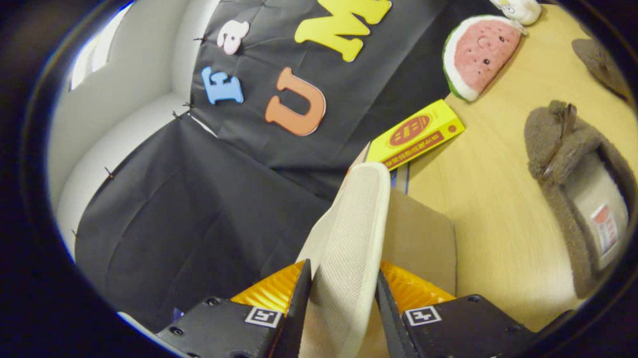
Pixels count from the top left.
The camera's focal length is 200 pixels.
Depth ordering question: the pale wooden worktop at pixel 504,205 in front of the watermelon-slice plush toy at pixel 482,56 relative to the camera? Yes.
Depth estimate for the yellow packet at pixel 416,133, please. 16.4 inches.
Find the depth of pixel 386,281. 4.0 inches.
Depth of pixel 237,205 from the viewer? 38.7 inches.
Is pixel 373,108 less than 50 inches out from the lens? Yes.
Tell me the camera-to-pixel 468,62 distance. 10.3 inches.
